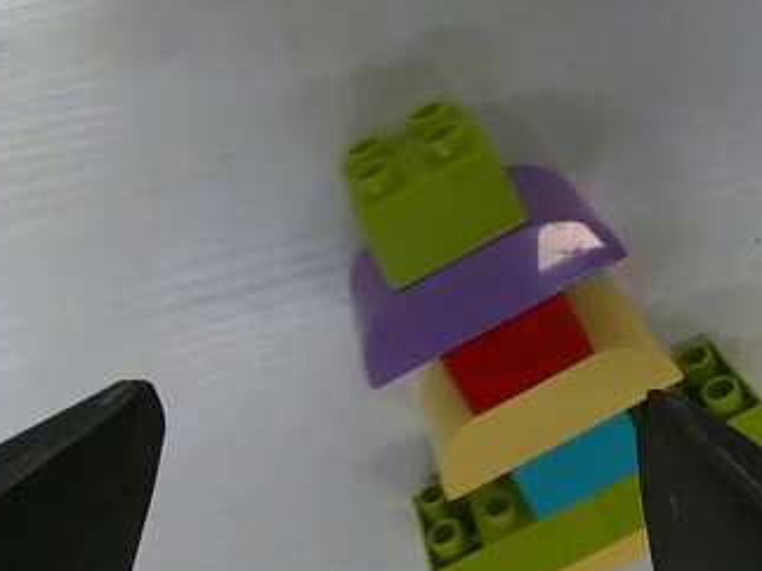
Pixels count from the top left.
Q1. To shift a digital zoom from framing the blue brick at pixel 583,466 to framing the lime green brick at pixel 432,189, which horizontal direction must the view pan in the image, left or right?
A1. left

Q2. If someone named the wrong side of the blue brick at pixel 583,466 for the lime green brick at pixel 432,189 from the camera's view, which side would the error say: right or left?
A2. right

Q3. Trimming the picture strip by strip from its bottom, does the blue brick at pixel 583,466 survive longer than the lime green brick at pixel 432,189?
A3. no

